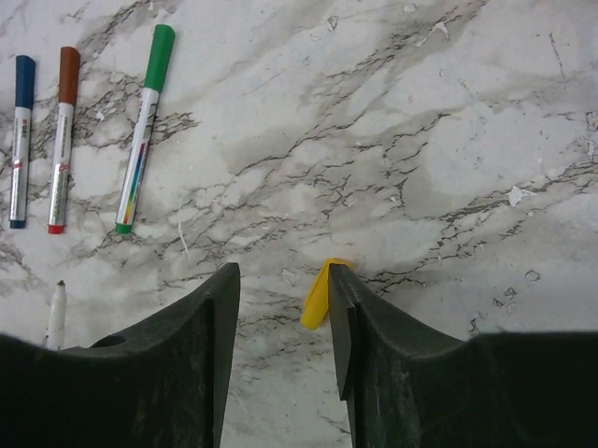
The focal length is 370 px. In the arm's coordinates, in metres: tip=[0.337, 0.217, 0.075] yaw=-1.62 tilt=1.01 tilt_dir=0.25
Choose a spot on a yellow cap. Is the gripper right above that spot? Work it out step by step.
Yellow cap: at (316, 302)
Where the gripper would land: (331, 264)
Offset right in the image ~ -0.006 m
Offset up in the image ~ -0.020 m
Image right, in the arm's axes = (cos(yaw), sin(yaw)) = (cos(-1.62), sin(-1.62)) = (-0.049, -0.999)
Image up, in the arm's axes = (-sin(yaw), cos(yaw)) = (0.999, -0.049)
Move = offset right * image right + offset up * image up = -0.006 * (-0.049, -0.999) + (-0.020) * (0.999, -0.049) = (-0.020, 0.007) m
Goal = tip + move = (0.337, 0.217) + (-0.020, 0.007) = (0.317, 0.224) m
Length of the move = sqrt((-0.020)**2 + 0.007**2) = 0.021 m
Lined up (within 0.02 m)? 0.021 >= 0.02, so no
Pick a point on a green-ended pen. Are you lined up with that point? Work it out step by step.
Green-ended pen: at (163, 42)
Where the gripper would land: (331, 264)
Offset right in the image ~ -0.109 m
Offset up in the image ~ 0.144 m
Image right, in the arm's axes = (cos(yaw), sin(yaw)) = (cos(-1.62), sin(-1.62)) = (-0.049, -0.999)
Image up, in the arm's axes = (-sin(yaw), cos(yaw)) = (0.999, -0.049)
Move = offset right * image right + offset up * image up = -0.109 * (-0.049, -0.999) + 0.144 * (0.999, -0.049) = (0.149, 0.102) m
Goal = tip + move = (0.337, 0.217) + (0.149, 0.102) = (0.486, 0.319) m
Length of the move = sqrt(0.149**2 + 0.102**2) = 0.181 m
Lined up (within 0.02 m)? 0.181 >= 0.02, so no
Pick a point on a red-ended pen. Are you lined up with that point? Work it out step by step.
Red-ended pen: at (69, 55)
Where the gripper would land: (331, 264)
Offset right in the image ~ -0.199 m
Offset up in the image ~ 0.154 m
Image right, in the arm's axes = (cos(yaw), sin(yaw)) = (cos(-1.62), sin(-1.62)) = (-0.049, -0.999)
Image up, in the arm's axes = (-sin(yaw), cos(yaw)) = (0.999, -0.049)
Move = offset right * image right + offset up * image up = -0.199 * (-0.049, -0.999) + 0.154 * (0.999, -0.049) = (0.164, 0.191) m
Goal = tip + move = (0.337, 0.217) + (0.164, 0.191) = (0.501, 0.408) m
Length of the move = sqrt(0.164**2 + 0.191**2) = 0.252 m
Lined up (within 0.02 m)? 0.252 >= 0.02, so no
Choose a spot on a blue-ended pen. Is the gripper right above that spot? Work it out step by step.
Blue-ended pen: at (25, 64)
Where the gripper would land: (331, 264)
Offset right in the image ~ -0.252 m
Offset up in the image ~ 0.159 m
Image right, in the arm's axes = (cos(yaw), sin(yaw)) = (cos(-1.62), sin(-1.62)) = (-0.049, -0.999)
Image up, in the arm's axes = (-sin(yaw), cos(yaw)) = (0.999, -0.049)
Move = offset right * image right + offset up * image up = -0.252 * (-0.049, -0.999) + 0.159 * (0.999, -0.049) = (0.171, 0.244) m
Goal = tip + move = (0.337, 0.217) + (0.171, 0.244) = (0.508, 0.461) m
Length of the move = sqrt(0.171**2 + 0.244**2) = 0.298 m
Lined up (within 0.02 m)? 0.298 >= 0.02, so no
